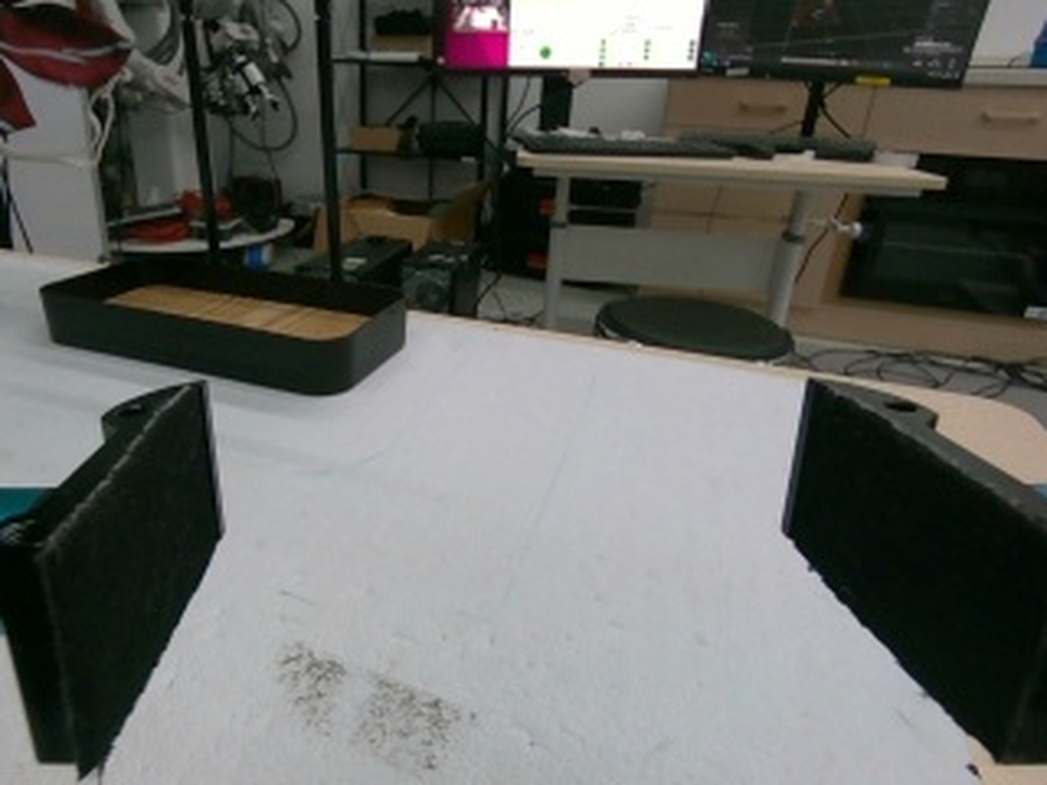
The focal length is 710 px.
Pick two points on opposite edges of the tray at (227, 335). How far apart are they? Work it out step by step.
True span ≈ 20.3 cm
Edges: (40, 292), (399, 348)
Span in pixels = √((399 - 40)² + (348 - 292)²) = 363 px
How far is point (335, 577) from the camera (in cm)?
22.8
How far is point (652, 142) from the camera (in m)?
1.504
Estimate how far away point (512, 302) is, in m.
2.534
